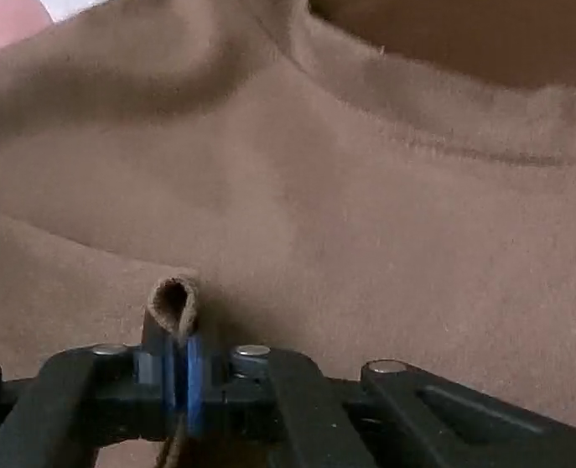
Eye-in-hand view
Of the spot at pixel (286, 87) and the spot at pixel (406, 330), the more remote from the camera is the spot at pixel (286, 87).
Comparing how far the spot at pixel (23, 39) and the spot at pixel (437, 236) are from the camera, the farther is the spot at pixel (23, 39).
The camera is separated from the spot at pixel (380, 138) by 174 millimeters.
In the comparison between the spot at pixel (395, 214) and the spot at pixel (40, 23), the closer to the camera is the spot at pixel (395, 214).
